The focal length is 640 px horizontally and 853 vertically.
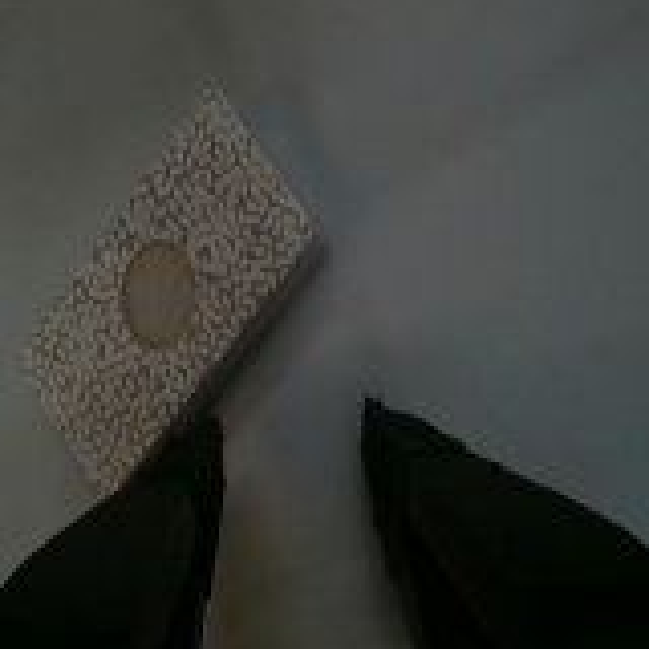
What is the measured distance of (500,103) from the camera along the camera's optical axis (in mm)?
148

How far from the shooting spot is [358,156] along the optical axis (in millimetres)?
151

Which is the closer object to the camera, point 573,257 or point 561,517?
point 561,517

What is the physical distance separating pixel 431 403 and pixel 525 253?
0.032 m

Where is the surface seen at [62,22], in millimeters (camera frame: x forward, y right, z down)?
(165, -69, -60)

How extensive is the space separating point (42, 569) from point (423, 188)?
102 millimetres

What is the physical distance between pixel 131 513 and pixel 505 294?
89 mm

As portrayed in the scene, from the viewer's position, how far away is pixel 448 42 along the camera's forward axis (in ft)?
0.493

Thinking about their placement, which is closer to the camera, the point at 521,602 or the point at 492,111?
the point at 521,602

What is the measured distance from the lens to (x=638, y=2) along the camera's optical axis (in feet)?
0.476

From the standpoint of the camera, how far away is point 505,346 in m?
0.144

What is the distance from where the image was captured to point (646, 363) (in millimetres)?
140

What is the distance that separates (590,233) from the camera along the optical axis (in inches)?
5.63

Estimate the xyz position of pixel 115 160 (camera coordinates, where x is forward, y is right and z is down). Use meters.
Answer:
(0.160, -0.053, -0.031)

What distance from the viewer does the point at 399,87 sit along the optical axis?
0.151m

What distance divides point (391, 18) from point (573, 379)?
0.074 metres

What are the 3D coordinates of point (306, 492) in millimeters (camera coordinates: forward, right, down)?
(147, -4, 29)

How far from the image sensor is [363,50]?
0.502 ft

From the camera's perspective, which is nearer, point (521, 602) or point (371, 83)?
point (521, 602)

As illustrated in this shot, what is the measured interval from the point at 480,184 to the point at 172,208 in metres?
0.068
